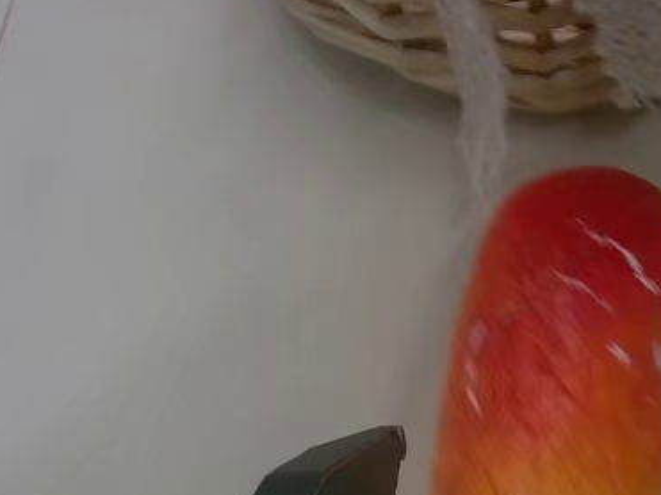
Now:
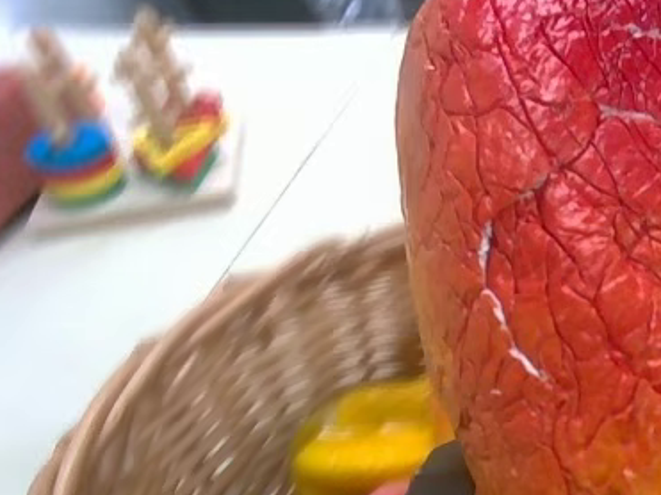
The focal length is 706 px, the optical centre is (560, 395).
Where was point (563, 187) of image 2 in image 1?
moved
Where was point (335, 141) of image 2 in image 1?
out of view
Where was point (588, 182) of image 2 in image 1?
moved
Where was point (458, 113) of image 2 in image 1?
moved
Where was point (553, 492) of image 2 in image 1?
moved
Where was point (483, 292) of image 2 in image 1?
moved
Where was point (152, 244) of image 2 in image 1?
out of view
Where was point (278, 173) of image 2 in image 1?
out of view
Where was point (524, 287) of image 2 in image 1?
moved
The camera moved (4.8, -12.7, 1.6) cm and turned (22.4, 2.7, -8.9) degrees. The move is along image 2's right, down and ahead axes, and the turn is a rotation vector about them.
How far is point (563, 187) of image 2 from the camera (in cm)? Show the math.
Match in image 1: it moved, so can't triangulate
Depth by eye ≈ 7.1 cm
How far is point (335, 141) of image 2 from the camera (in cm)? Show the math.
Match in image 1: out of view, so can't triangulate
Depth by eye ≈ 49.9 cm
